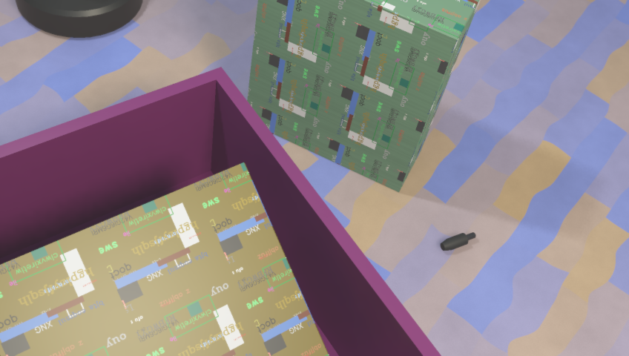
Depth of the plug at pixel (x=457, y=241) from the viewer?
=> approximately 69.5 centimetres
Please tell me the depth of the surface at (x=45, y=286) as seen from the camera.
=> approximately 48.4 centimetres
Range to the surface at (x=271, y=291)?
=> approximately 54.0 centimetres
